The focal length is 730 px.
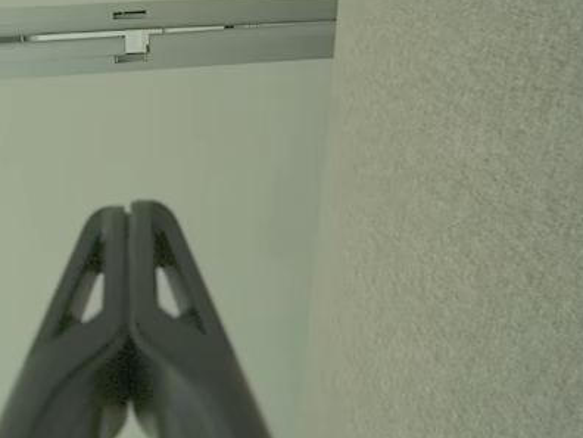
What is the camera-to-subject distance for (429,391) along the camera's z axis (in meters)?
0.275

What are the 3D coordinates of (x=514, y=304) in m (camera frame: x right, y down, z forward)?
(0.059, 0.023, 0.221)

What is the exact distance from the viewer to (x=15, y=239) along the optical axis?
788 mm

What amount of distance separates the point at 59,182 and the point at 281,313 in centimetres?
32.7

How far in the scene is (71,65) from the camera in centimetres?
70.5

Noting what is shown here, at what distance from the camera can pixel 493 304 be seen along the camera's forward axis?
231 millimetres

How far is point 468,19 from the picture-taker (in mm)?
227

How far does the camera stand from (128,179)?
78.5 centimetres

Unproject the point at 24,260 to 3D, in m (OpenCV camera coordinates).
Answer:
(-0.305, 0.051, 0.803)

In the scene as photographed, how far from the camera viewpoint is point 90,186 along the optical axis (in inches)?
30.61

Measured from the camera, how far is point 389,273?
0.302 metres

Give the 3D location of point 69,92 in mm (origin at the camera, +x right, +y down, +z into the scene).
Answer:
(-226, -131, 720)

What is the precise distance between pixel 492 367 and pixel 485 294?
0.84 inches

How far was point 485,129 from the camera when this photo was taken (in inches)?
8.88

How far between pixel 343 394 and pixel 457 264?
141 mm
